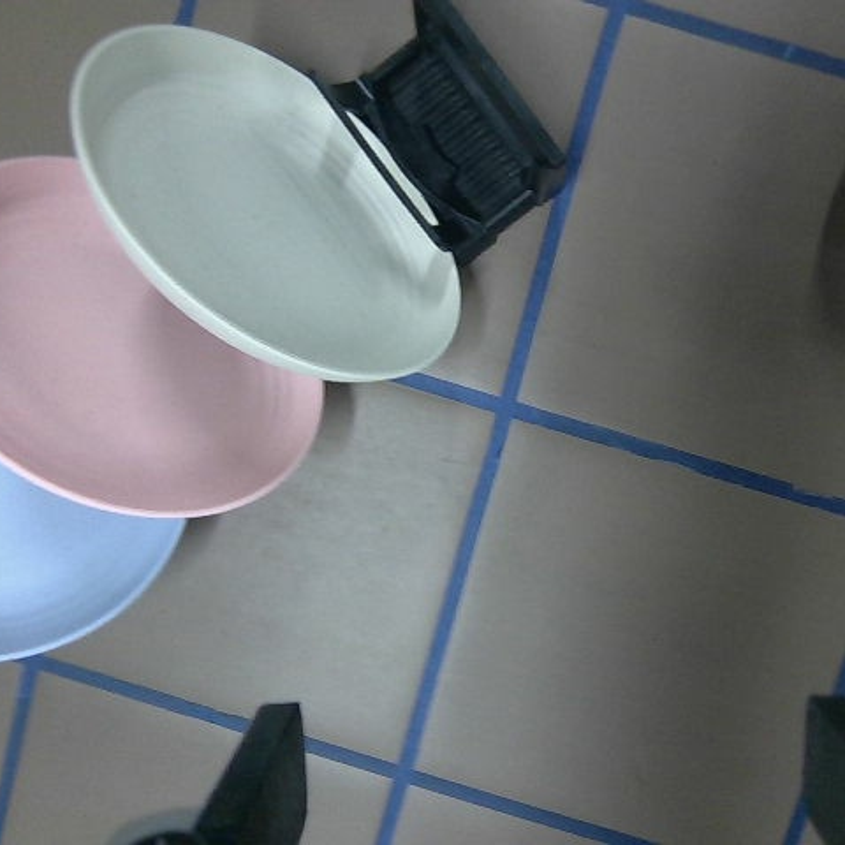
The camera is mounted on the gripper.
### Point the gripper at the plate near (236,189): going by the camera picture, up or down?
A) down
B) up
B)

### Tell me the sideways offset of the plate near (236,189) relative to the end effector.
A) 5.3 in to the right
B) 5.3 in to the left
B)

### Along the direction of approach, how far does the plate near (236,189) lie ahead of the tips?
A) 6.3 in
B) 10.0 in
B)

